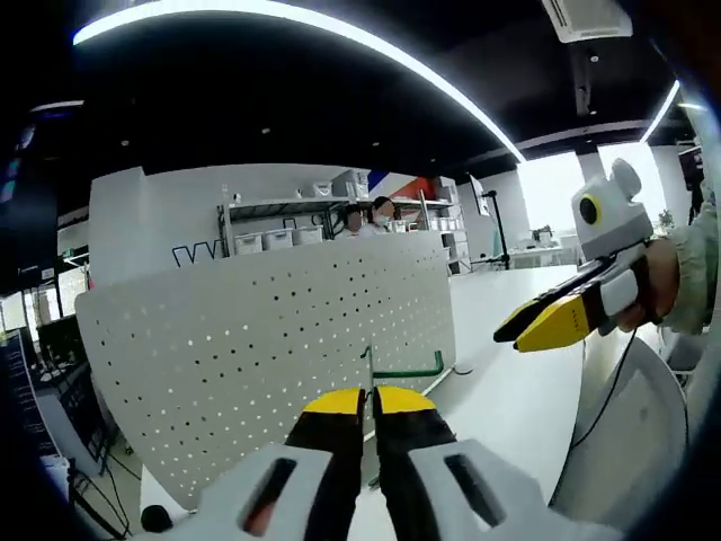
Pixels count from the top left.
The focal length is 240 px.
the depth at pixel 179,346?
~0.212 m
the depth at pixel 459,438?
~0.323 m
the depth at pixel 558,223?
~3.931 m
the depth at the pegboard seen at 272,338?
~0.292 m
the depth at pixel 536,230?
~3.233 m
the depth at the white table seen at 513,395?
~0.388 m
